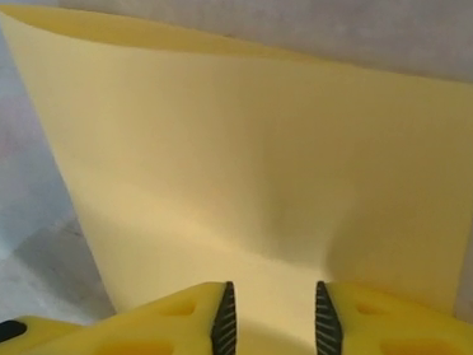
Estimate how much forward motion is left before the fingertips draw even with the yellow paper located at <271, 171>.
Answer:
The remaining forward travel before the fingers are even with the yellow paper located at <271, 171> is 7 millimeters.
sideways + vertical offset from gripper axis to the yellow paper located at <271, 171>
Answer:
To line the gripper up with the yellow paper located at <271, 171> in its own frame, it should move 1 millimeter to the left and 26 millimeters up.
